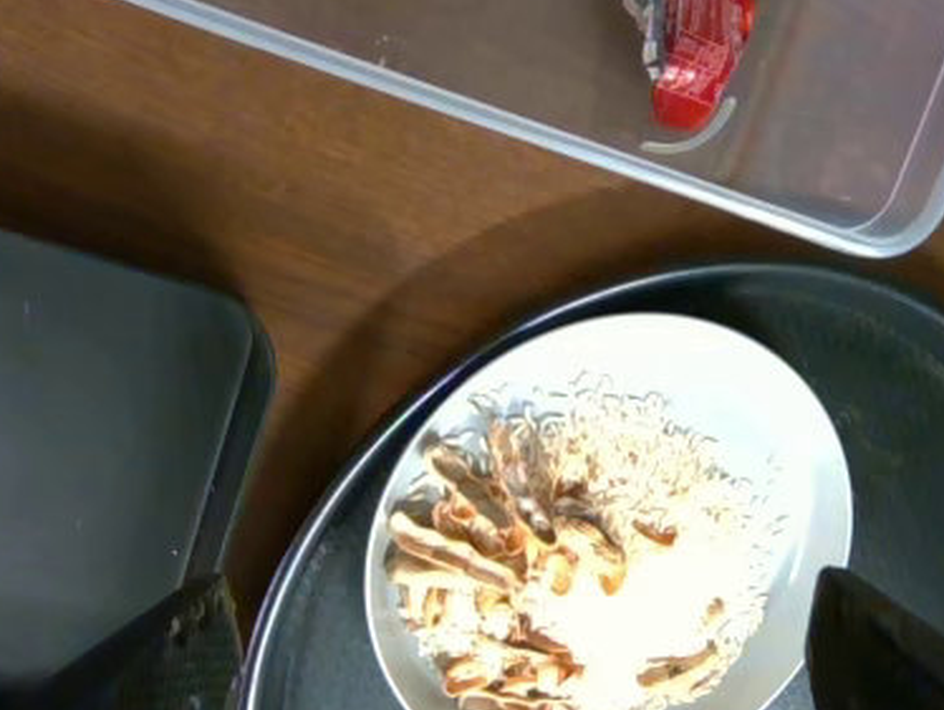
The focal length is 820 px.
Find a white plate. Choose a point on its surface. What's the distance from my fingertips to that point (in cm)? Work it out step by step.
Where the fingertips would meet: at (521, 615), depth ≈ 9.5 cm
White plate: at (738, 395), depth ≈ 31.1 cm
Ahead = object depth - fingertip depth = 31.1 - 9.5 = 21.6 cm
Right of the fingertips ≈ 8.0 cm
Down from the fingertips ≈ -0.7 cm
Distance = √(ahead² + right² + down²) = √(21.6² + 8.0² + (-0.7)²) = 23.0 cm
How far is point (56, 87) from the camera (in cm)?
24.8
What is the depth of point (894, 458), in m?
0.342
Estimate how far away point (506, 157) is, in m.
0.283
